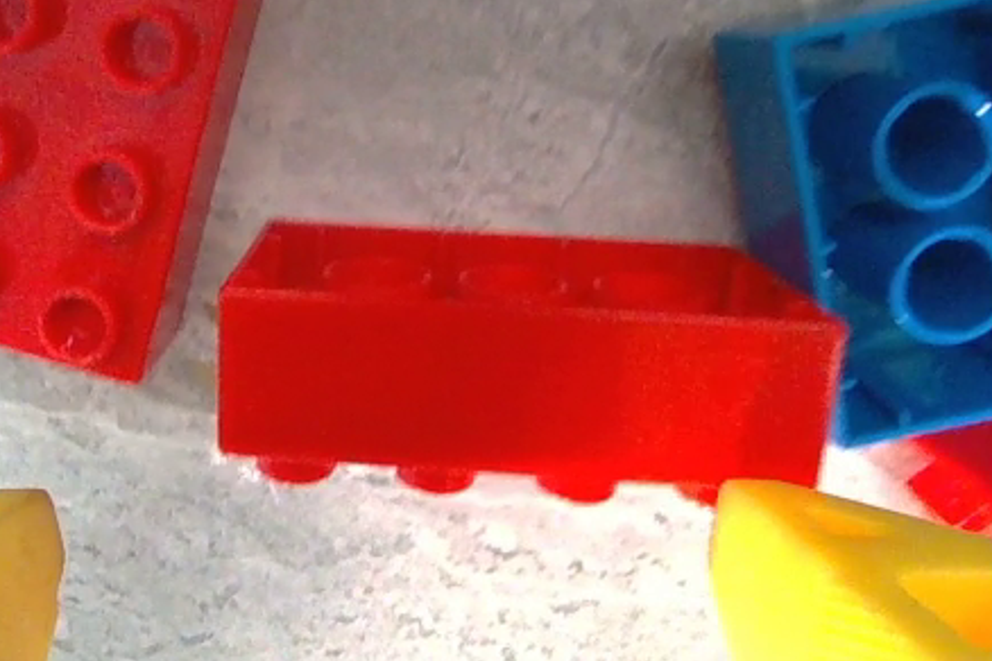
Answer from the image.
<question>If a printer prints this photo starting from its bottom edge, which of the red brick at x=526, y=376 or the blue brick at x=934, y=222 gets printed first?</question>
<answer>The red brick.</answer>
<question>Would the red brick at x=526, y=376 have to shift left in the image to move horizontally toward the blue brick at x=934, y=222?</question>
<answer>No.</answer>
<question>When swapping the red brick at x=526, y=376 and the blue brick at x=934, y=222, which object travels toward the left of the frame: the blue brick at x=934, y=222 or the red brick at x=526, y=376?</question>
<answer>The blue brick.</answer>
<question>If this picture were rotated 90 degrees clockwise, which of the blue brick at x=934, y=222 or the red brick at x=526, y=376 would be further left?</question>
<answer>The red brick.</answer>
